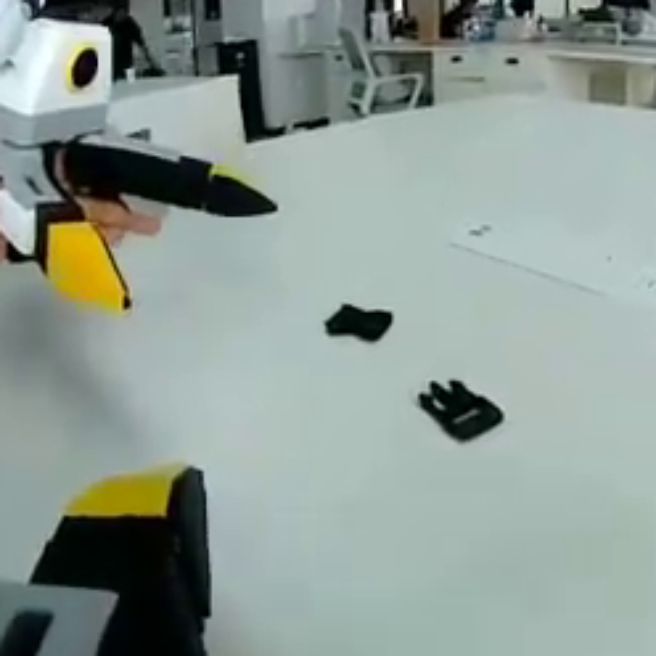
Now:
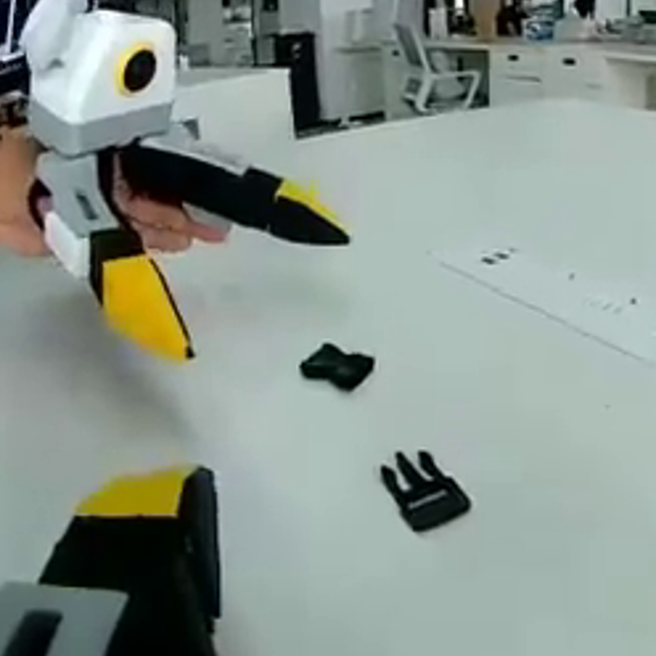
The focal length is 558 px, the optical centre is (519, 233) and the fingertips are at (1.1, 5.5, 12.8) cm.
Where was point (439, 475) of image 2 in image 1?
[472, 396]
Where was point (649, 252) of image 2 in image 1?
[619, 221]
